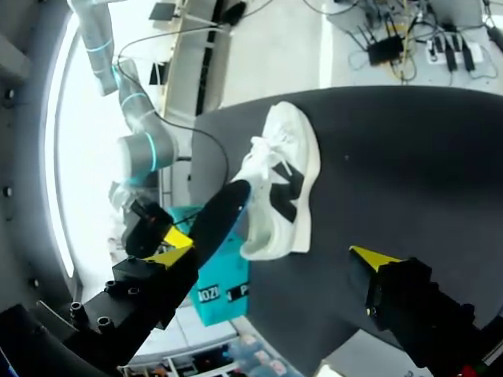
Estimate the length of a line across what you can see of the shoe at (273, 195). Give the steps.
Physical size ≈ 28.1 cm
Edge pixels: (265, 259), (286, 102)
Apparent size = sqrt((286 - 265)^2 + (259 - 102)^2) = 158 px
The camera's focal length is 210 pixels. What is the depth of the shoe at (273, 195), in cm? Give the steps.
Distance from the camera = focal length * physical size / apparent size = 210 * 28.1 / 158 = 37.3 cm
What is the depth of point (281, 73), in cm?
163.2
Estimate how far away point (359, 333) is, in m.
0.267
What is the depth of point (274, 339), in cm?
47.7
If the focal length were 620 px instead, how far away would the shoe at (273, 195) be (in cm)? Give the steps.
Distance from the camera = focal length * physical size / apparent size = 620 * 28.1 / 158 = 110.3 cm
